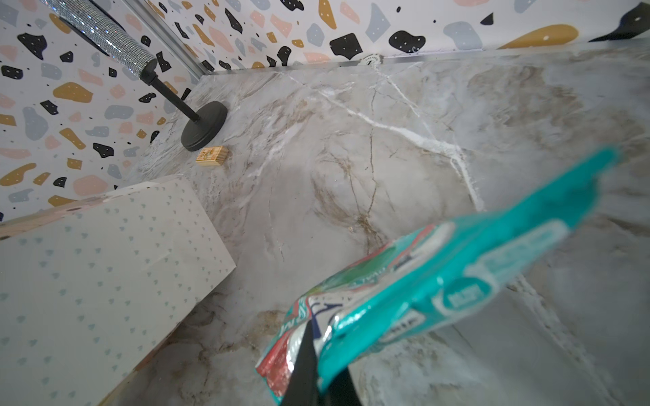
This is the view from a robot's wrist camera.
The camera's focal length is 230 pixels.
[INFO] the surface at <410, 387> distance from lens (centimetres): 14.5
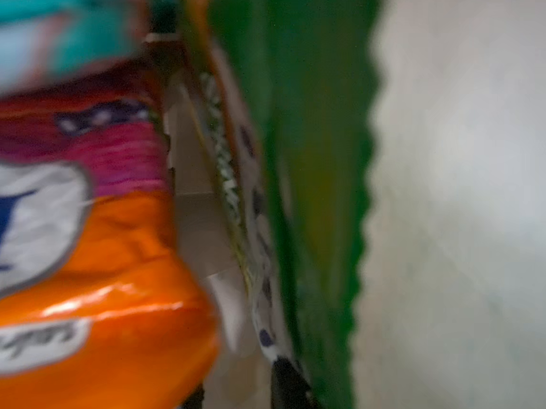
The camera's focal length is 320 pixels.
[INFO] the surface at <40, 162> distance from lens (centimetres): 5.9
